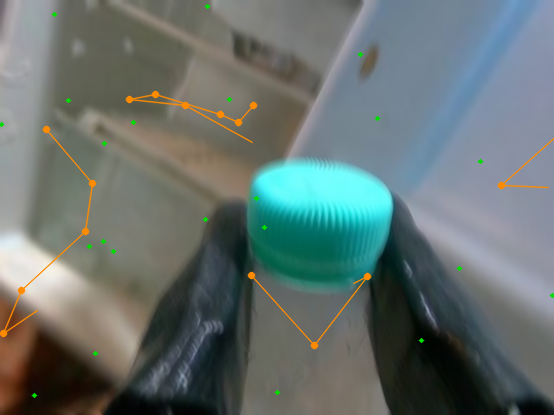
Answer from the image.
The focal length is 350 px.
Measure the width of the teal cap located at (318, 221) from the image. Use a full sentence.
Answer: To grasp the teal cap located at (318, 221), the gripper must open about 29 mm.
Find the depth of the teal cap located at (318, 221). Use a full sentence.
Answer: By my estimate, the teal cap located at (318, 221) is 63 mm from the camera.
